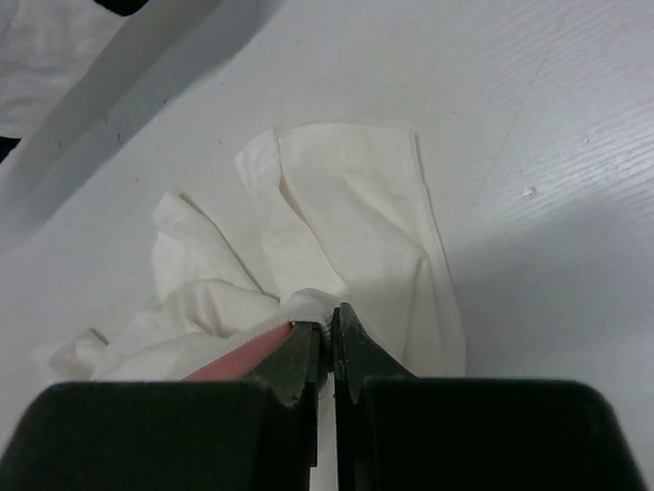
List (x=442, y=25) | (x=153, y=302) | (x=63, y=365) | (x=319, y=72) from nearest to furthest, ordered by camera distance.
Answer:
(x=442, y=25)
(x=319, y=72)
(x=153, y=302)
(x=63, y=365)

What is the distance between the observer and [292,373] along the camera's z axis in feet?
0.275

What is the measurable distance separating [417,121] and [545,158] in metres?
0.066

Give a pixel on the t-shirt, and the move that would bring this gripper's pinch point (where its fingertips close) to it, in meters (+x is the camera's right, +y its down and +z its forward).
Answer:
[347,206], offset (0.014, -0.050, 0.092)

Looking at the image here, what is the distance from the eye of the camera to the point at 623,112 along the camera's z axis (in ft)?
0.550

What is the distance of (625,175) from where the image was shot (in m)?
0.169

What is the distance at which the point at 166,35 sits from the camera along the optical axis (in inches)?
12.56

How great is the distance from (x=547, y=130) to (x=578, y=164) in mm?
21

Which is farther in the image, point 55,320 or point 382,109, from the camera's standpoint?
point 55,320

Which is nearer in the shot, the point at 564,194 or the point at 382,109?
the point at 564,194

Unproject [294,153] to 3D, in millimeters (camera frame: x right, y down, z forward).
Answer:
(-21, -62, 259)

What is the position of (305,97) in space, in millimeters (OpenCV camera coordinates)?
(-14, -96, 253)

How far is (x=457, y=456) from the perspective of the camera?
32mm

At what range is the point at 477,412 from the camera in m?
0.034

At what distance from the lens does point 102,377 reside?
0.363 m

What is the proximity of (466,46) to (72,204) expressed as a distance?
0.396m

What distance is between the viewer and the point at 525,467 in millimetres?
31

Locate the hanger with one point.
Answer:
[236,360]

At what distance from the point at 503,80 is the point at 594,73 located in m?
0.037
